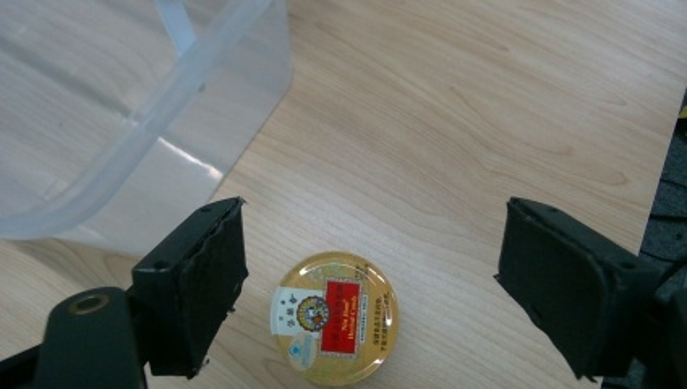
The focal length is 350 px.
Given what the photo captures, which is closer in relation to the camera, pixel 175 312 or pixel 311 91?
pixel 175 312

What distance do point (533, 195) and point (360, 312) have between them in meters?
0.147

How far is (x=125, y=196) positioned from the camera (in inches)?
8.84

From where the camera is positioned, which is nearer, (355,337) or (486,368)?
(355,337)

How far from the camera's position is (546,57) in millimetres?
277

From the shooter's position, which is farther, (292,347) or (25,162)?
(25,162)

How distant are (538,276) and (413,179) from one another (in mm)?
161

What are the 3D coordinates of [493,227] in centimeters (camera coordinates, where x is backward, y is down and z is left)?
(-23.2, 2.1, -10.0)

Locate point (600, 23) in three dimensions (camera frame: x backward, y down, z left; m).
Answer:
(-0.291, -0.143, -0.215)

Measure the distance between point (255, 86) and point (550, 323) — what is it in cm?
19.9

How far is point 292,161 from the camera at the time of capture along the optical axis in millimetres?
239

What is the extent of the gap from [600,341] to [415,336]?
0.154m

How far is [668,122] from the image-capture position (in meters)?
0.264

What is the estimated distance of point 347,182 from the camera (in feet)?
0.775

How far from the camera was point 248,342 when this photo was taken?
0.666 ft

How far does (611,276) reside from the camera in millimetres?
63

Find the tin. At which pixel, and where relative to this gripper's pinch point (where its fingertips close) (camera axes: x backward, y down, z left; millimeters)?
(336,318), offset (-75, 57, 12)

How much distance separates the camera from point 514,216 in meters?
0.090
